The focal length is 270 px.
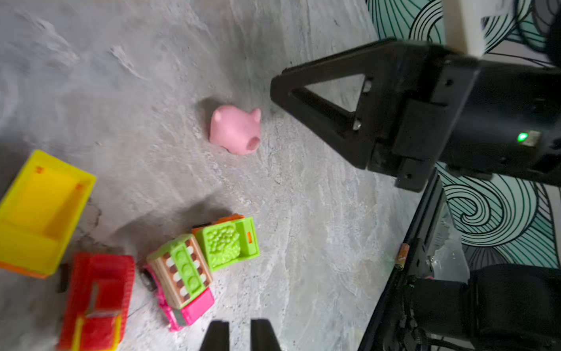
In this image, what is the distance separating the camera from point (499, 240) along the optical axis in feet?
2.05

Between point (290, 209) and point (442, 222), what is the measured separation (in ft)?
1.40

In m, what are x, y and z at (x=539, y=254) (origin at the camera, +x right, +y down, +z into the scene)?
(0.498, 0.145, 0.604)

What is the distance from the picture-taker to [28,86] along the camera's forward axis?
0.12m

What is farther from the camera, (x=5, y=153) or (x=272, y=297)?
(x=272, y=297)

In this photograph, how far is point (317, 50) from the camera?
340 mm

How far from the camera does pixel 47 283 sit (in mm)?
113

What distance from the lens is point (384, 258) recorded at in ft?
1.23

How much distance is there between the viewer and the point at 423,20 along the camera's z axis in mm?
517

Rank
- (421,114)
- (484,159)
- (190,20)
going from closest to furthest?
(421,114)
(484,159)
(190,20)

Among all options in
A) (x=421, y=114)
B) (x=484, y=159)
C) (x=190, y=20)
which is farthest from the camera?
(x=190, y=20)

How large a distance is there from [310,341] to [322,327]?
2.0 centimetres

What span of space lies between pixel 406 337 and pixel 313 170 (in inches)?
8.73

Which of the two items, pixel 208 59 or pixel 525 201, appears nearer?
pixel 208 59

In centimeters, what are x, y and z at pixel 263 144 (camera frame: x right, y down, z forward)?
(-1.7, -2.6, 24.3)

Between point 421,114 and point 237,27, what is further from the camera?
point 237,27

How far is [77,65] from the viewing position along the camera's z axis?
0.458ft

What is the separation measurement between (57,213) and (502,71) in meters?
0.24

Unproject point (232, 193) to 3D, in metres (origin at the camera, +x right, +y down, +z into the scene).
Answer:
(-0.039, 0.014, 0.207)

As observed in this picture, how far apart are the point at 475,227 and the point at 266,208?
1.922 feet

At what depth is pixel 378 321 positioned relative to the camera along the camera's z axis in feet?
1.09

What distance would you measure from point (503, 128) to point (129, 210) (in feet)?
0.71

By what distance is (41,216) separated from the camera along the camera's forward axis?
3.78 inches
